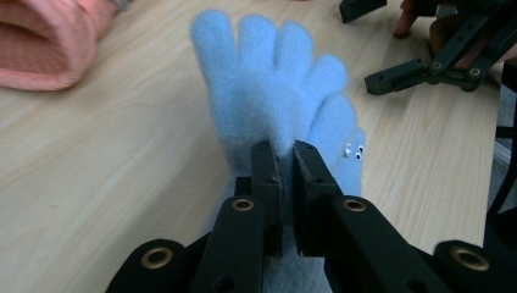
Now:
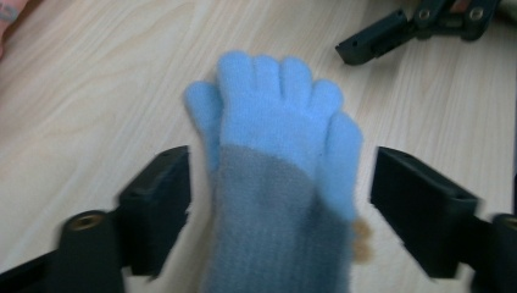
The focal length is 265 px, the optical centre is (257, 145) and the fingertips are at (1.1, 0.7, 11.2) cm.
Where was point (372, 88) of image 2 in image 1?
[387, 115]
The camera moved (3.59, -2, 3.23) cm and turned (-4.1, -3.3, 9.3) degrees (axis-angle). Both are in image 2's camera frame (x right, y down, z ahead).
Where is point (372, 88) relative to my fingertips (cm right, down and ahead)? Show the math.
In image 1: (387, 115)
Lens distortion: small
With the camera's turn undone = (387, 115) rotated by (4.1, 3.3, -9.3) degrees = (400, 72)
Disparity in x = 400 − 372 = 28 px
Pixels from centre = 400 − 257 = 143 px
Depth = (focal length × move right − pixels from centre × move ahead) / disparity = (265 × 3.59 − 143 × 3.23) / 28 = (951.35 − 461.89) / 28 = 489.46 / 28 = 17.5 cm
Right of the camera = (x − centre x) × depth / focal length = (372 − 257) × 17.5 / 265 = 7.6 cm
Down from the camera = (y − centre y) × depth / focal length = (88 − 145) × 17.5 / 265 = -3.8 cm
Offset = (right, down, depth) − fingertips = (7.6, -3.8, 17.5) − (1.1, 0.7, 11.2) = (6.5, -4.5, 6.3) cm
If I closed now, would that point be between the fingertips? no
